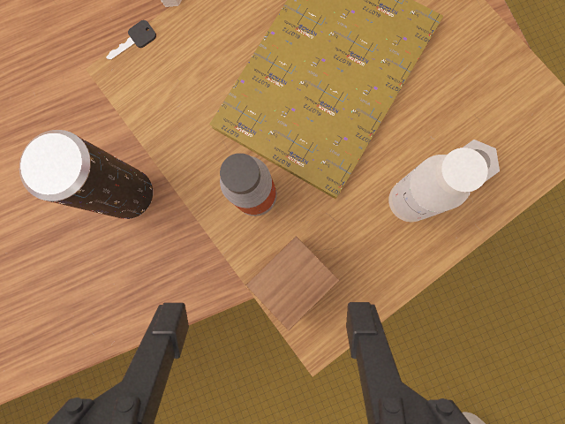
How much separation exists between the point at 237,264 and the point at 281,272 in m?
0.091

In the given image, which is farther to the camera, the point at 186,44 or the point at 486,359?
the point at 486,359

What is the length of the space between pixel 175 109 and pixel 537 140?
0.372 meters

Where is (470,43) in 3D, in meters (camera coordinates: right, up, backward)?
(0.196, 0.175, -0.427)

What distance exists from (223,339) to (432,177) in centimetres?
83.8

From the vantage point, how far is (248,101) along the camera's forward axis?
0.419 meters

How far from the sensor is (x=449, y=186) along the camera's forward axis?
27.3cm

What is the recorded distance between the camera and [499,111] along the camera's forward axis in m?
0.416

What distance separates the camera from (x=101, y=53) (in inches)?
17.62

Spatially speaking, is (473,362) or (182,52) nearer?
(182,52)

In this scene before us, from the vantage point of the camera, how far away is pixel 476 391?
973 mm

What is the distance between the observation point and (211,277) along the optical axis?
0.412 m

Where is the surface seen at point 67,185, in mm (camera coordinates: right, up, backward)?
(-153, 19, -291)

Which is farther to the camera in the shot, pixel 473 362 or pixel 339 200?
pixel 473 362

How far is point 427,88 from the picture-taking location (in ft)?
1.388

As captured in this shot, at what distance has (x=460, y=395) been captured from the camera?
97.4 cm

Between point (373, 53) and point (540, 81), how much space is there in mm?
173

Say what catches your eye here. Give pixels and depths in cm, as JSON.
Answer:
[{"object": "book", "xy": [325, 84], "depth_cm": 41.7}, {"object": "can", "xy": [83, 176], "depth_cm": 29.4}, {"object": "block", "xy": [292, 283], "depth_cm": 33.1}, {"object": "bottle", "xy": [247, 184], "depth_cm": 31.0}, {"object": "key", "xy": [135, 38], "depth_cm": 44.2}]
